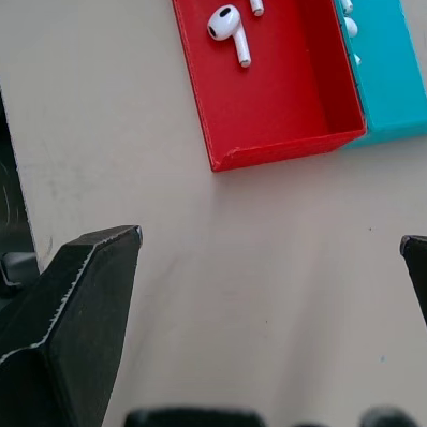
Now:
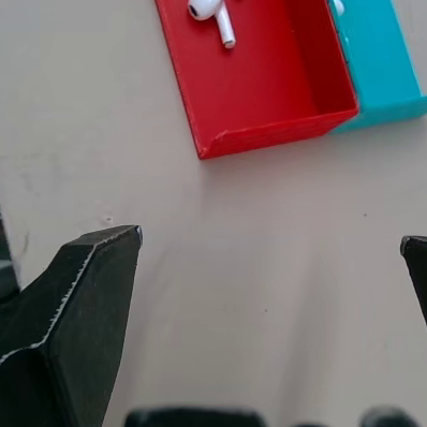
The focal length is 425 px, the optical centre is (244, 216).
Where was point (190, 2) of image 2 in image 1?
[209, 23]
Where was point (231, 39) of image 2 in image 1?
[247, 58]
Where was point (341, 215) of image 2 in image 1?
[346, 229]
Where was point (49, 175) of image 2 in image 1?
[73, 183]
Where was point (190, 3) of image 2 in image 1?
[209, 24]
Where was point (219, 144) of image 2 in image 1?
[230, 159]
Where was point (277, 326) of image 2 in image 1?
[279, 332]
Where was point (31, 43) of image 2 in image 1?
[61, 60]
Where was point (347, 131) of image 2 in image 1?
[355, 148]
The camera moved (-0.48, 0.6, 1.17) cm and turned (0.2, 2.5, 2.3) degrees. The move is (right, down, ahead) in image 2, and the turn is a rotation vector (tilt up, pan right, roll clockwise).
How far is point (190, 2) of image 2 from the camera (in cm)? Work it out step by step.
Same point in image 1: (209, 23)
Lens distortion: small
Corrected for the turn = (209, 23) rotated by (-0.2, -2.5, -2.3) degrees = (183, 26)
Shift in y = 26 - 2 = 24 px
Pixels from centre = 26 - 216 = -190 px
Depth = (focal length * move down - pixels from centre * move ahead) / shift = (425 * 0.6 - (-190) * 1.17) / 24 = (255 - (-222.3)) / 24 = 477.3 / 24 = 19.9 cm
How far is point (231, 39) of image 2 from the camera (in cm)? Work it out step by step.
Same point in image 1: (247, 58)
Lens distortion: small
Corrected for the turn = (247, 58) rotated by (-0.2, -2.5, -2.3) degrees = (222, 60)
Shift in y = 60 - 39 = 21 px
Pixels from centre = 60 - 216 = -156 px
Depth = (focal length * move down - pixels from centre * move ahead) / shift = (425 * 0.6 - (-156) * 1.17) / 21 = (255 - (-182.52)) / 21 = 437.52 / 21 = 20.8 cm
